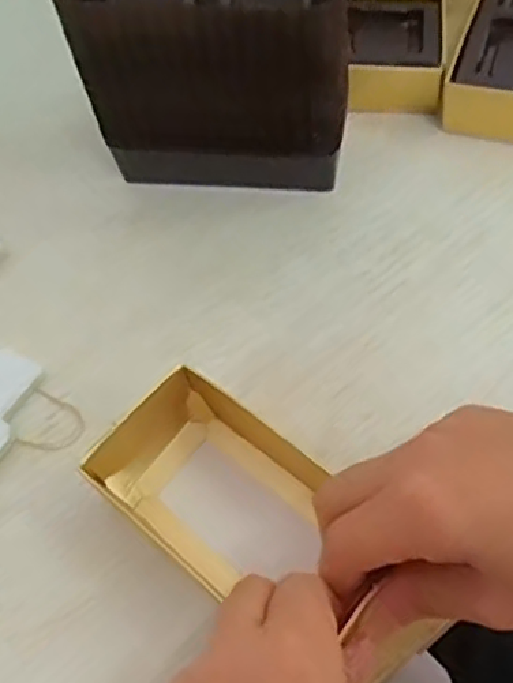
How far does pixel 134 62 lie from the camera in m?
0.330

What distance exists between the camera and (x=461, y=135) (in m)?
0.388

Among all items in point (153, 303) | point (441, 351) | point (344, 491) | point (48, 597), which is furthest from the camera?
point (153, 303)

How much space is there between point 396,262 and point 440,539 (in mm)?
164

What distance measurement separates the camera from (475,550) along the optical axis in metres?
0.215

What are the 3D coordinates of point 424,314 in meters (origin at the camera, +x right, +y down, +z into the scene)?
(0.073, -0.012, 0.334)

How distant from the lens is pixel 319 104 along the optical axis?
1.100 feet

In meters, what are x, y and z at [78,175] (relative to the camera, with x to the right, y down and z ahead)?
(-0.090, -0.085, 0.401)

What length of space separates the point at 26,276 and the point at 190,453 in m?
0.125

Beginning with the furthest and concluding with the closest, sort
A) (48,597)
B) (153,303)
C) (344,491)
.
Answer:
1. (153,303)
2. (48,597)
3. (344,491)

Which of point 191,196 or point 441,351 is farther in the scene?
point 191,196

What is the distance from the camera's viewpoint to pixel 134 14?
0.313 m

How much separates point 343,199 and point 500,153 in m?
0.082

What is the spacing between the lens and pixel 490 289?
1.109ft

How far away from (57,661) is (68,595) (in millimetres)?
23

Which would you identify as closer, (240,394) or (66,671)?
(66,671)

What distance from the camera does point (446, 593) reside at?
0.232m

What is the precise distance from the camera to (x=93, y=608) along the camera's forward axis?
28.6cm

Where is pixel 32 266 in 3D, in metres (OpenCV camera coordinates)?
(-0.106, -0.035, 0.373)

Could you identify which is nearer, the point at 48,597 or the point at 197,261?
the point at 48,597

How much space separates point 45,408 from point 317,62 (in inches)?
7.22

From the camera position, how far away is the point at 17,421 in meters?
0.331

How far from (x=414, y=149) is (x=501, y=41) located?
0.069 meters
